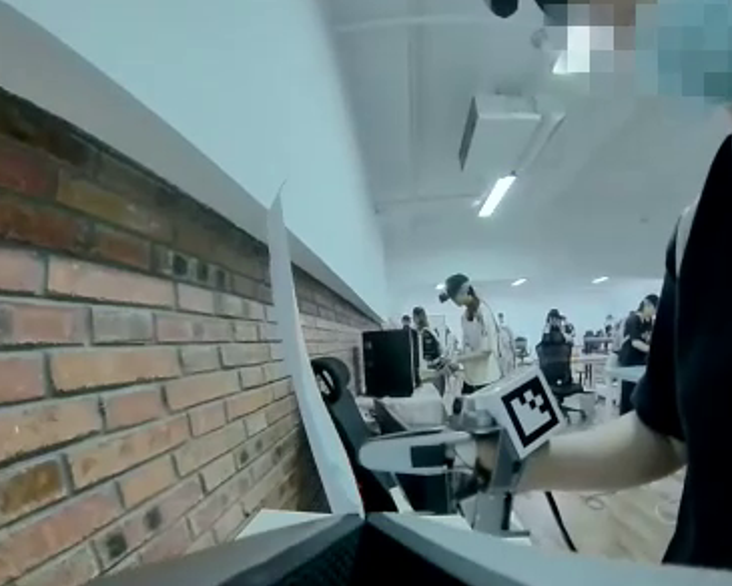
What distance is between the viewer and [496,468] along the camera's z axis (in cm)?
22.4

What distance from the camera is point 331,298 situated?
1.691m

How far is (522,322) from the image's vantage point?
14.541 ft

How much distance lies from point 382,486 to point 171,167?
975 millimetres

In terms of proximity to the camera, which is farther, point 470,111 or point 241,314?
point 470,111

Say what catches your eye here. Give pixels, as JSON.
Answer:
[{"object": "sheet", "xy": [293, 342]}]

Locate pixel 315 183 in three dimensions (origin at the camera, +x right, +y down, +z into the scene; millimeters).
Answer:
(-163, -366, 1004)

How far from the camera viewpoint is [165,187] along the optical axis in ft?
1.622

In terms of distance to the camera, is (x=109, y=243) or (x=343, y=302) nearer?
(x=109, y=243)

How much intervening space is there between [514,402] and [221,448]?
56.3 centimetres

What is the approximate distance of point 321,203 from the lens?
1053mm

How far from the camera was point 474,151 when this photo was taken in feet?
8.676

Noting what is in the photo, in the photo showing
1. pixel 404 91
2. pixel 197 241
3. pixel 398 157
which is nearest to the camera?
pixel 197 241

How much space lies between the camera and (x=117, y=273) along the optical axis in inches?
14.66

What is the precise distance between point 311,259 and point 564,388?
363.7cm

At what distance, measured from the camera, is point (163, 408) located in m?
0.409

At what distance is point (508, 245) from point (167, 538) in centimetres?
497.6

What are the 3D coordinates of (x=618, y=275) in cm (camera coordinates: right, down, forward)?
(383.9, -43.0, 395.1)
